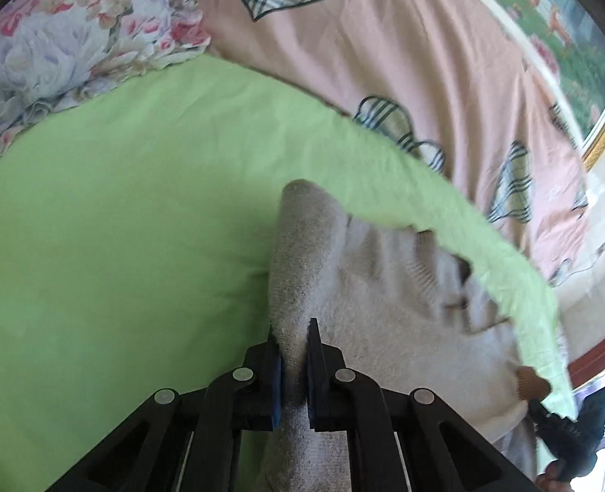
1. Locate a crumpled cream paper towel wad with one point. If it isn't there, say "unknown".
unknown
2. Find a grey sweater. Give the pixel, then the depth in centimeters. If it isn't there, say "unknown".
<382, 312>, 19 centimetres
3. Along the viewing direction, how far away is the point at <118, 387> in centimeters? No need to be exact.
about 8 centimetres
